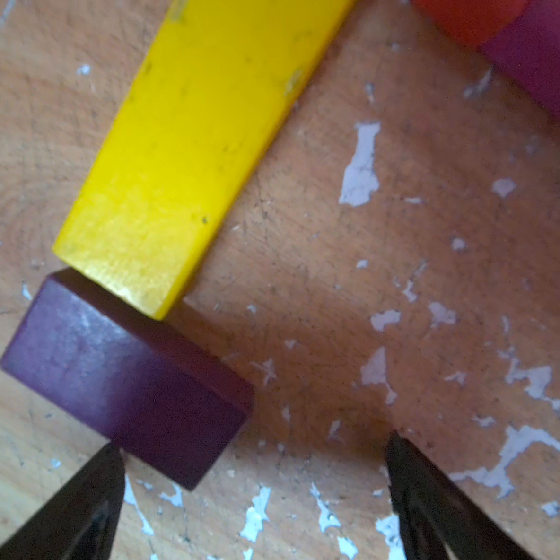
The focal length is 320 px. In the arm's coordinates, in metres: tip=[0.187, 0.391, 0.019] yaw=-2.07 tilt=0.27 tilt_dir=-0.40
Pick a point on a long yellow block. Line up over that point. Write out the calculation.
Long yellow block: at (232, 57)
Going straight down, the gripper lands at: (259, 446)
Error right in the image ≈ -0.007 m
Error up in the image ≈ 0.098 m
Image right, in the arm's axes = (cos(yaw), sin(yaw)) = (cos(-2.07), sin(-2.07)) = (-0.479, -0.878)
Image up, in the arm's axes = (-sin(yaw), cos(yaw)) = (0.878, -0.479)
Move = error right × image right + error up × image up = -0.007 × (-0.479, -0.878) + 0.098 × (0.878, -0.479) = (0.089, -0.041) m
Target = tip + move = (0.187, 0.391) + (0.089, -0.041) = (0.276, 0.350) m
Distance to move = √(0.089² + (-0.041)²) = 0.098 m
Already lined up (within 0.02 m)? 0.098 ≥ 0.02, so no
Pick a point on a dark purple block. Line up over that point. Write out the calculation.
Dark purple block: at (103, 359)
Going straight down, the gripper lands at: (259, 446)
Error right in the image ≈ -0.039 m
Error up in the image ≈ 0.034 m
Image right, in the arm's axes = (cos(yaw), sin(yaw)) = (cos(-2.07), sin(-2.07)) = (-0.479, -0.878)
Image up, in the arm's axes = (-sin(yaw), cos(yaw)) = (0.878, -0.479)
Move = error right × image right + error up × image up = -0.039 × (-0.479, -0.878) + 0.034 × (0.878, -0.479) = (0.049, 0.018) m
Target = tip + move = (0.187, 0.391) + (0.049, 0.018) = (0.236, 0.409) m
Distance to move = √(0.049² + 0.018²) = 0.052 m
Already lined up (within 0.02 m)? 0.052 ≥ 0.02, so no
